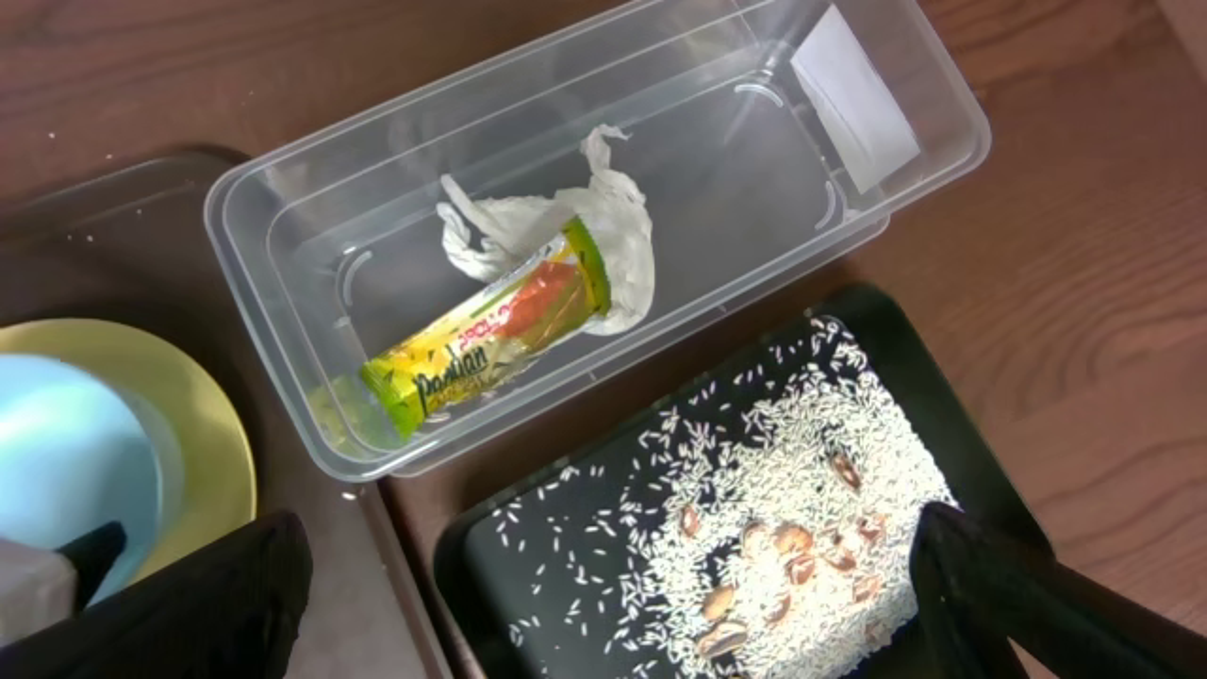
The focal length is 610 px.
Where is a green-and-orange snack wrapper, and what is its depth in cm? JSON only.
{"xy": [483, 340], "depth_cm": 30.7}
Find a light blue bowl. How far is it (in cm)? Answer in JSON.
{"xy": [82, 481], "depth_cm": 30.1}
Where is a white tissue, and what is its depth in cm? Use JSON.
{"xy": [517, 223], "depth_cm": 31.8}
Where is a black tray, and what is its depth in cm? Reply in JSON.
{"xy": [483, 581], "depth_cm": 31.5}
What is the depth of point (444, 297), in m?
0.336
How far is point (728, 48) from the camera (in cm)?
35.1
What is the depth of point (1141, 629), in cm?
5.9
